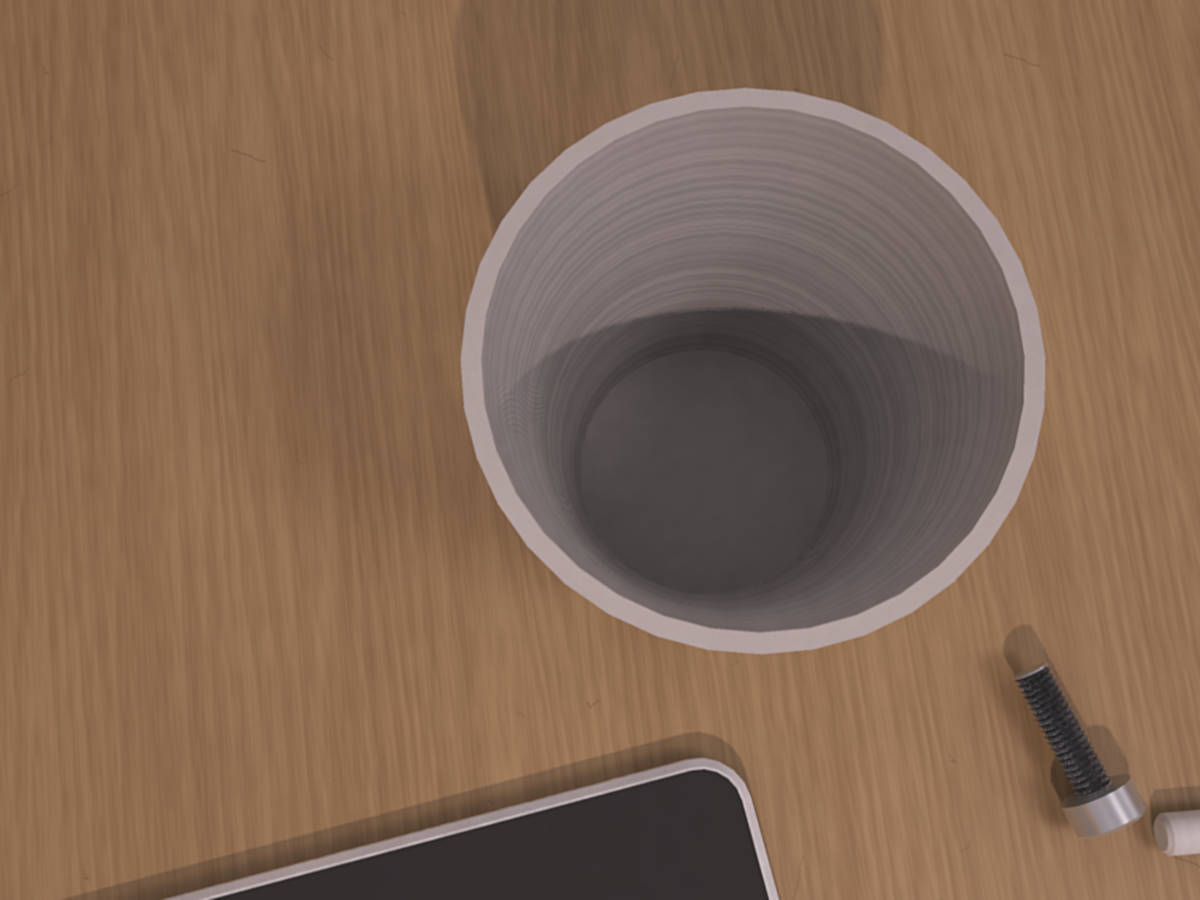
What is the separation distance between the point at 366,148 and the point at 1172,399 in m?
0.191

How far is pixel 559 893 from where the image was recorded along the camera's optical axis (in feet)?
0.831

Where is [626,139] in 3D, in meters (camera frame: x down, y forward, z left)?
(-0.047, 0.193, -0.004)

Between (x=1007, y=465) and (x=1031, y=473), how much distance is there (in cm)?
10.3

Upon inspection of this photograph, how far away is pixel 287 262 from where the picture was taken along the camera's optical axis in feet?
0.945

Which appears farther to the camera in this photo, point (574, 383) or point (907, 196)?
point (574, 383)

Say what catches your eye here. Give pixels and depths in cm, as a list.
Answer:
- bolt (1079, 761): 25.5 cm

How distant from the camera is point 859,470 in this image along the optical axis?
9.98 inches

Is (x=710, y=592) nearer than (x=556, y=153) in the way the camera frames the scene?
Yes

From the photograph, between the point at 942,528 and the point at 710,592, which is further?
the point at 710,592

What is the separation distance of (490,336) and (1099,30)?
192 mm

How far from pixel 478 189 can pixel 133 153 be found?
0.265ft

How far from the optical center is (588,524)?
0.857 feet

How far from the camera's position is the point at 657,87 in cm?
29.6

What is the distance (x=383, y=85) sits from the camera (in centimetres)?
29.6

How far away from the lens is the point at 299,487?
27.8cm

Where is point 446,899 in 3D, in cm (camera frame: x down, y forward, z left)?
(9.0, 25.3, 3.1)

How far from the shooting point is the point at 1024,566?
10.79 inches
